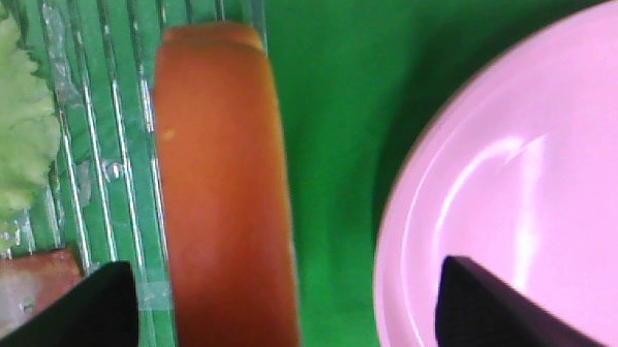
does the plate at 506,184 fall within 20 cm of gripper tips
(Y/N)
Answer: Y
